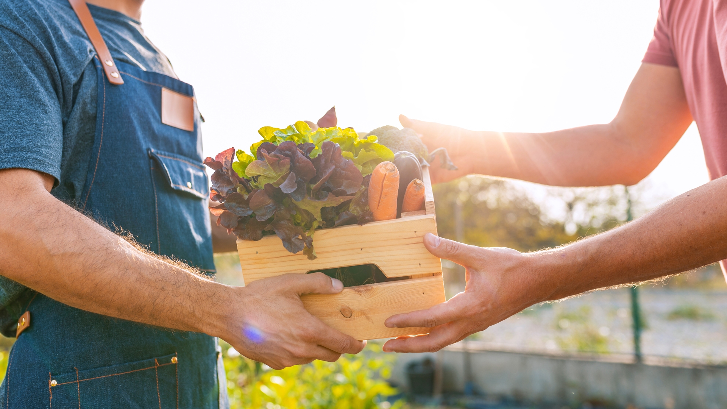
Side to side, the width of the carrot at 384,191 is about 3.5 cm.
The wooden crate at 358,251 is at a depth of 62.0 cm.
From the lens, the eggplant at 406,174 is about 66.7 cm away.
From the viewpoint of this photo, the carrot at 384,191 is 60.7 cm away.
